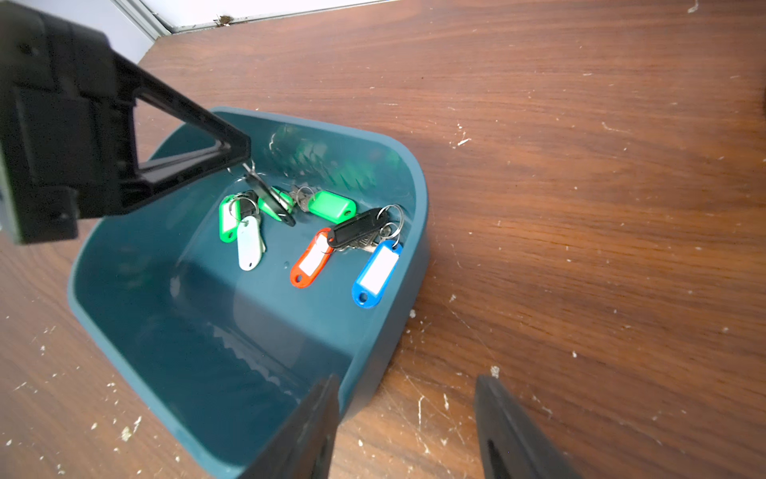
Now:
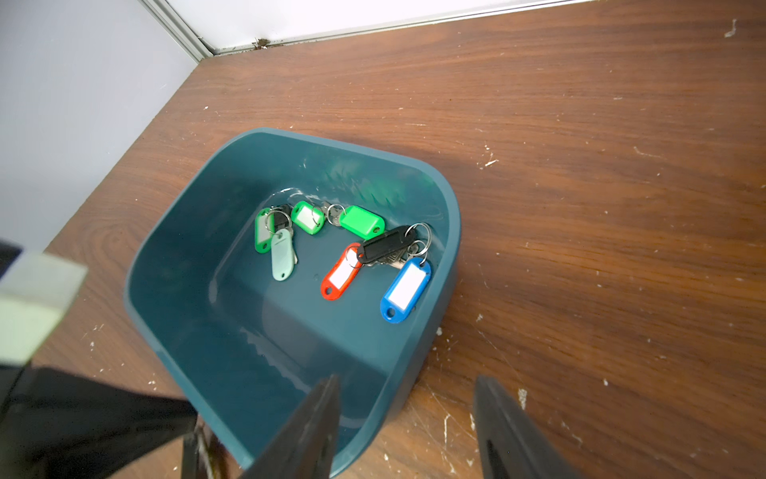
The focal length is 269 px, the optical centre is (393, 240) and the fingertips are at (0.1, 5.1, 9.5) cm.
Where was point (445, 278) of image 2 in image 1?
[412, 256]
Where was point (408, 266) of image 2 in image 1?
[380, 249]
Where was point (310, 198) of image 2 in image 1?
[277, 183]
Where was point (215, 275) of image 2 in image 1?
[177, 268]
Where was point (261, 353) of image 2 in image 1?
[228, 347]
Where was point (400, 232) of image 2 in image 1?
[372, 215]
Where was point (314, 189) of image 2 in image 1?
[281, 174]
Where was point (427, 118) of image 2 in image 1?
[399, 97]
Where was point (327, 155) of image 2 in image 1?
[293, 137]
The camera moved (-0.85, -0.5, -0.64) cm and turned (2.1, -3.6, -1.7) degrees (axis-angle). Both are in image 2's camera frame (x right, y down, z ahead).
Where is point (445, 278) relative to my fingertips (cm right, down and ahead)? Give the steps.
Same point in image 1: (412, 256)
Lens distortion: small
Without the rotation = (412, 256) rotated by (-2.1, 3.6, 1.7) degrees = (429, 267)
Disparity in x = 429 − 445 = -16 px
Pixels from centre = 429 − 393 = 36 px
Depth = (focal length × move right − pixels from centre × move ahead) ÷ disparity = (269 × (-0.85) − 36 × (-0.64)) ÷ (-16) = (-228.65 − (-23.04)) ÷ (-16) = -205.61 ÷ (-16) = 12.9 cm
Right of the camera = (x − centre x) × depth ÷ focal length = (445 − 393) × 12.9 ÷ 269 = 2.5 cm
Down from the camera = (y − centre y) × depth ÷ focal length = (278 − 240) × 12.9 ÷ 269 = 1.8 cm
From the fingertips = (right, down, depth) − fingertips = (2.5, 1.8, 12.9) − (0.1, 5.1, 9.5) = (2.4, -3.3, 3.4) cm
Would the fingertips close on that exact spot? no
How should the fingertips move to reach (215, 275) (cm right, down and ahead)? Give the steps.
Same point in image 1: (177, 268)
Lens distortion: small
Without the rotation = (177, 268) rotated by (-2.1, 3.6, 1.7) degrees = (202, 271)
Disparity in x = 202 − 215 = -13 px
Pixels from centre = 202 − 393 = -191 px
Depth = (focal length × move right − pixels from centre × move ahead) ÷ disparity = (269 × (-0.85) − (-191) × (-0.64)) ÷ (-13) = (-228.65 − 122.24) ÷ (-13) = -350.89 ÷ (-13) = 27.0 cm
Right of the camera ≈ -17.9 cm
Down from the camera ≈ 3.3 cm
From the fingertips = (right, down, depth) − fingertips = (-17.9, 3.3, 27.0) − (0.1, 5.1, 9.5) = (-18.0, -1.8, 17.5) cm
Would the fingertips close on that exact spot? no
